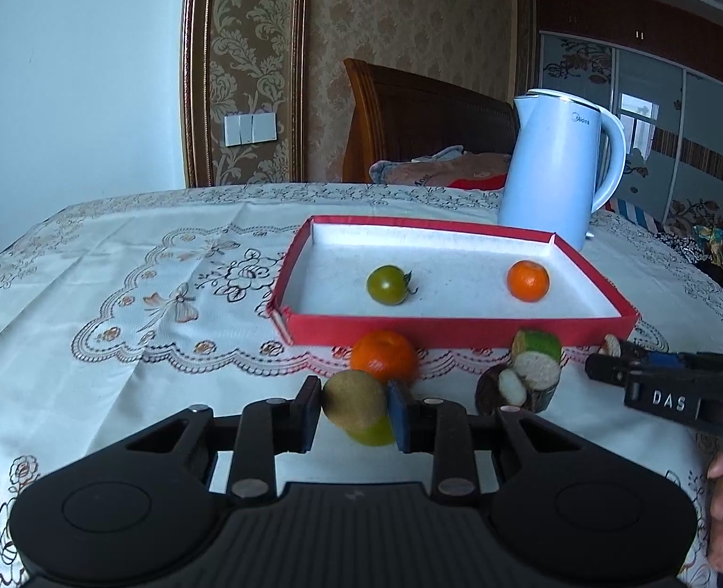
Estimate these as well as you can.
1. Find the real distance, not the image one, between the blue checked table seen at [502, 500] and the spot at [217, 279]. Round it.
No blue checked table in view, so I can't say.
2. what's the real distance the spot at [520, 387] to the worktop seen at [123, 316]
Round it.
Straight line: 32cm.
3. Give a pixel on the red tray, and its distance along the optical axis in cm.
[452, 330], 25cm
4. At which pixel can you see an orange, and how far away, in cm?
[384, 356], 21cm
